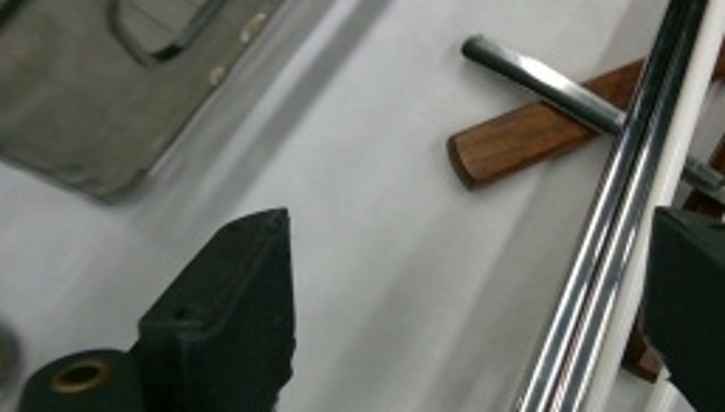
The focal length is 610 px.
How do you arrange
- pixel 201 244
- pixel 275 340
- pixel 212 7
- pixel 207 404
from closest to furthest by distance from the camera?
pixel 207 404 < pixel 275 340 < pixel 212 7 < pixel 201 244

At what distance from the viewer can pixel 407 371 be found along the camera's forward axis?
0.159m

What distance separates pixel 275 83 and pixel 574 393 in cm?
11.6

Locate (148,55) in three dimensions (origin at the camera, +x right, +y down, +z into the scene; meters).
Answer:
(-0.046, -0.033, 0.137)

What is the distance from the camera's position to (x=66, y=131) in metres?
0.129

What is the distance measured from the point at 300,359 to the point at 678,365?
0.098 m

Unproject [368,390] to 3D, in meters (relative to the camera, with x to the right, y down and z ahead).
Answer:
(0.002, 0.048, 0.158)

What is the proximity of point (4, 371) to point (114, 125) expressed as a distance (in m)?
0.070

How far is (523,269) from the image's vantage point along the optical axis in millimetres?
163

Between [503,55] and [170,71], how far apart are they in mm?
86

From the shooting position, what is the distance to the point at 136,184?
17.0 cm

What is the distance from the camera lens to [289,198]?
170mm

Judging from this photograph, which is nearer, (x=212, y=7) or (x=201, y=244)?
(x=212, y=7)

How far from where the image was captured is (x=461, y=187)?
0.168 meters

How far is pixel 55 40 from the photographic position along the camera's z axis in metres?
0.110

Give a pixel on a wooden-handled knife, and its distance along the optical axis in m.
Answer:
(543,128), 0.161 m

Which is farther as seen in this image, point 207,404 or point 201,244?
point 201,244

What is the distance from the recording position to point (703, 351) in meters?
0.081
